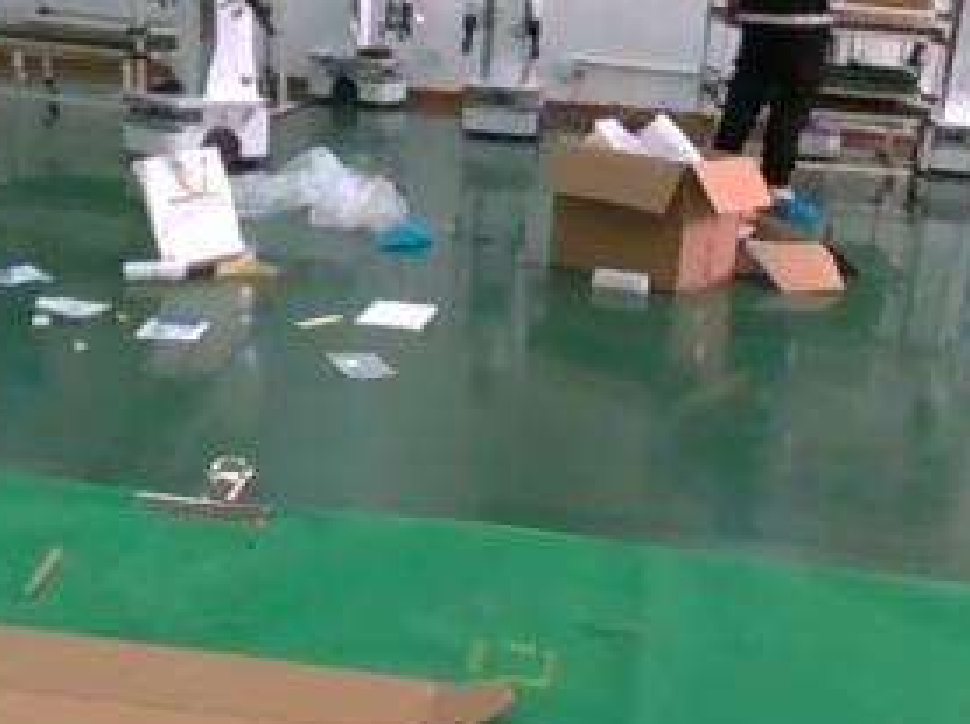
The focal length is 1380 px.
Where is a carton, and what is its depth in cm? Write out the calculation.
Position in the image: (642, 215)
Edges: (555, 208), (736, 228)
Span in the image = √((736 - 555)² + (228 - 208)²) = 182 px
Real span ≈ 57.3 cm
Depth = focal length × real span / span in the image = 1380 × 57.3 / 182 = 434.5 cm
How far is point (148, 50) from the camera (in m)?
5.507
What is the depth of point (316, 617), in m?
0.650
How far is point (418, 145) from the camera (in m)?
5.795
